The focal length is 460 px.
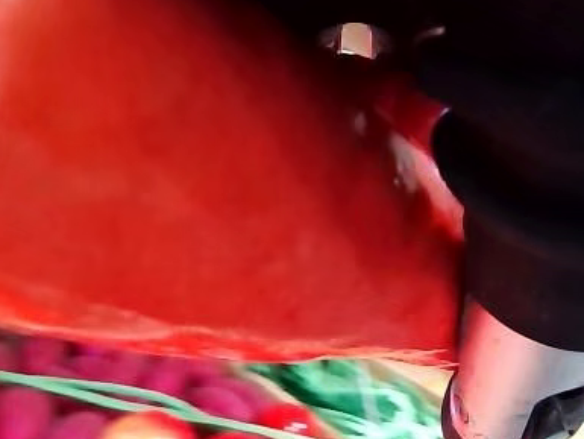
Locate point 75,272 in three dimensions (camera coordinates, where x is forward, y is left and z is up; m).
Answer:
(0.071, 0.030, -0.008)

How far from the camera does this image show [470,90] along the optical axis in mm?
64

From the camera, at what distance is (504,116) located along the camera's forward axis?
61 millimetres

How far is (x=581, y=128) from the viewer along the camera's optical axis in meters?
0.06

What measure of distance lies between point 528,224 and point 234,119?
48mm

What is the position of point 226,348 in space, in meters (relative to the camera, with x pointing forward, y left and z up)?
(0.096, 0.013, -0.027)

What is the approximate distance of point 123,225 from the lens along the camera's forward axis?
66 millimetres

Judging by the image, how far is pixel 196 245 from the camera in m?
0.08

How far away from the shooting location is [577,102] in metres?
0.05

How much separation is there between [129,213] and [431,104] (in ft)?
0.23

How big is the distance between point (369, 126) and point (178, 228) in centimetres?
4.0

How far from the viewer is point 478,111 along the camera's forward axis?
64mm

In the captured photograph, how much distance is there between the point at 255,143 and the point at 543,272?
5.6cm

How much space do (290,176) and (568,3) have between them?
0.05 meters

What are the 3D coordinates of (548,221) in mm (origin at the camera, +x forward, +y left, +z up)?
(66, -40, 0)

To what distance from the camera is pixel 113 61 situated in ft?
0.20

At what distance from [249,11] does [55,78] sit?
28 millimetres

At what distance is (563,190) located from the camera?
0.210 ft
